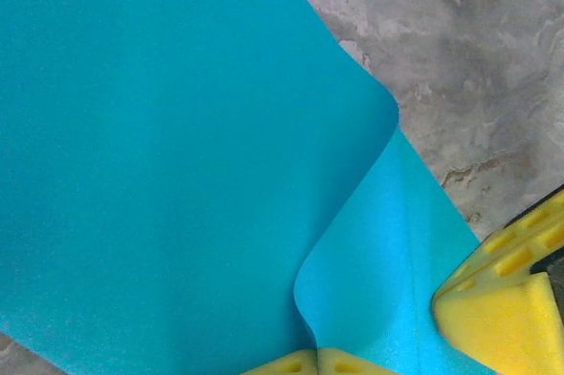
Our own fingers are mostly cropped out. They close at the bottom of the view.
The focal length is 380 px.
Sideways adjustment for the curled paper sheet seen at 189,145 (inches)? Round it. Looks like 1 in left.
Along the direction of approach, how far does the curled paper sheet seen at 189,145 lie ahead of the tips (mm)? Close to 13 mm.
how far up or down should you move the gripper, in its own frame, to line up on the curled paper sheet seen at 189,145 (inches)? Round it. Move the gripper 2 in up.
